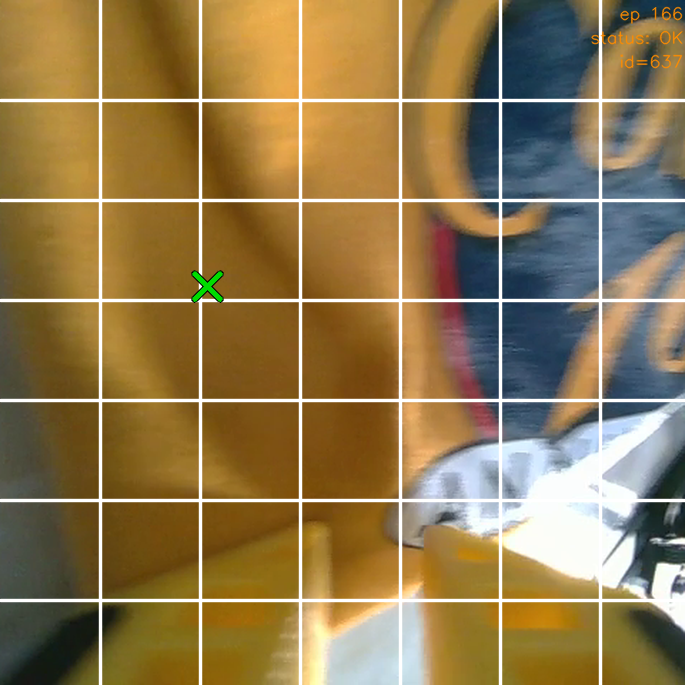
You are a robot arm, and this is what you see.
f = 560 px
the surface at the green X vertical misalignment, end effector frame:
4.8 cm up.
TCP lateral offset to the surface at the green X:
2.1 cm to the left.
